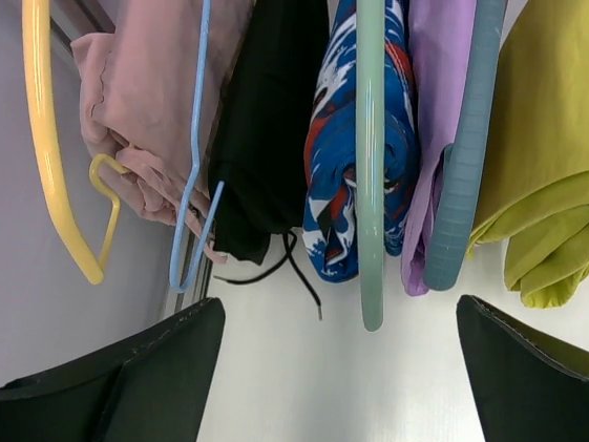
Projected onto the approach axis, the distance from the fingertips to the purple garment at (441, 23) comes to 0.193 meters.
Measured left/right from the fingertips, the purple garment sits 0.063 meters to the right.
